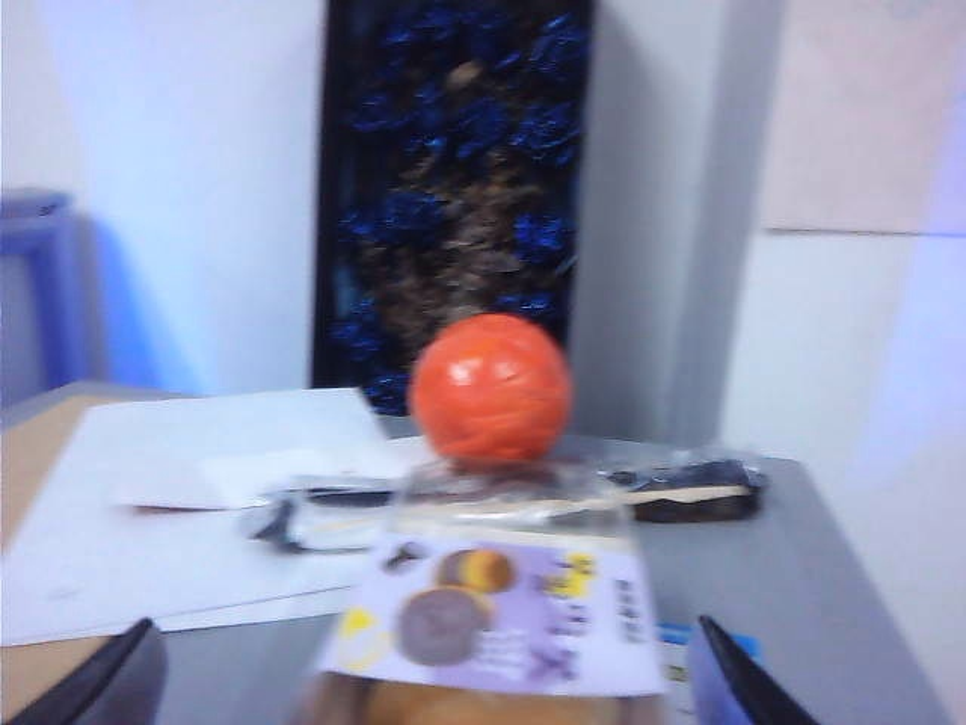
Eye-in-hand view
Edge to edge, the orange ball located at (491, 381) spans 7.6 cm.
